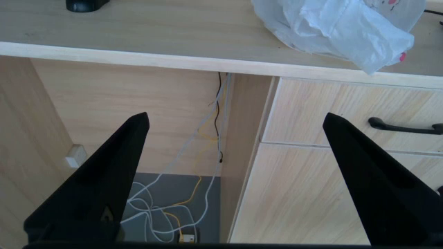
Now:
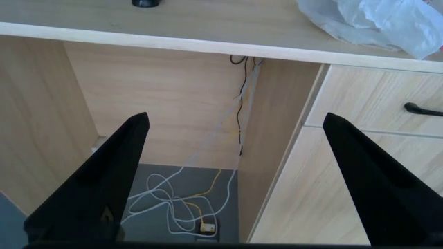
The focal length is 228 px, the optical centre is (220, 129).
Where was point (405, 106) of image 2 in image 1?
[369, 121]
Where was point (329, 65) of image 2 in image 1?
[278, 78]
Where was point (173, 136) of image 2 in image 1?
[151, 143]
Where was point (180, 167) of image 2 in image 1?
[158, 175]
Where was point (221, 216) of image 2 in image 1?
[201, 227]
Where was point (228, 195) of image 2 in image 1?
[206, 204]
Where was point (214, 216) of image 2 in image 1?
[194, 227]
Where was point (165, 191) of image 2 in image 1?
[143, 200]
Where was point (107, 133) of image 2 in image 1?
[83, 141]
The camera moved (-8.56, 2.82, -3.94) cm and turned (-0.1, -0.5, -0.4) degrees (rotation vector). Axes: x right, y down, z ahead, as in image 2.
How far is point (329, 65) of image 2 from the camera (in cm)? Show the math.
Same point in image 1: (278, 78)
Lens distortion: small
Corrected for the turn = (278, 78) rotated by (0.1, 0.5, 0.4) degrees = (281, 78)
Shift in x = 281 - 329 = -48 px
Pixels from centre = 281 - 220 = 61 px
Depth = (focal length * move right - pixels from centre * move ahead) / shift = (228 * (-8.56) - 61 * (-3.94)) / (-48) = (-1951.68 - (-240.34)) / (-48) = -1711.34 / (-48) = 35.7 cm
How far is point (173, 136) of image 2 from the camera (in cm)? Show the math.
Same point in image 1: (151, 143)
Lens distortion: small
Corrected for the turn = (151, 143) rotated by (0.1, 0.5, 0.4) degrees = (153, 142)
Shift in x = 153 - 173 = -20 px
Pixels from centre = 153 - 220 = -67 px
Depth = (focal length * move right - pixels from centre * move ahead) / shift = (228 * (-8.56) - (-67) * (-3.94)) / (-20) = (-1951.68 - 263.98) / (-20) = -2215.66 / (-20) = 110.8 cm
